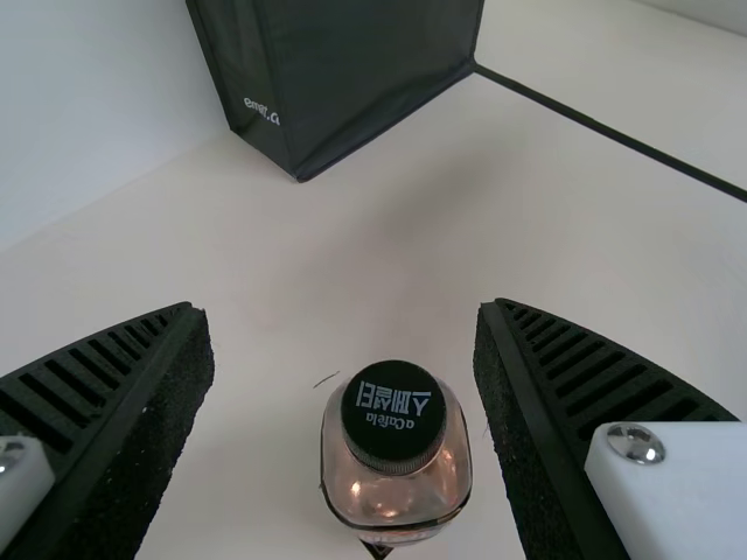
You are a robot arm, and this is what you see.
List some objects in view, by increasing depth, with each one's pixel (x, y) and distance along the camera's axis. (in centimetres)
- clear bottle: [396, 462], 15.6 cm
- black fabric box: [307, 84], 41.3 cm

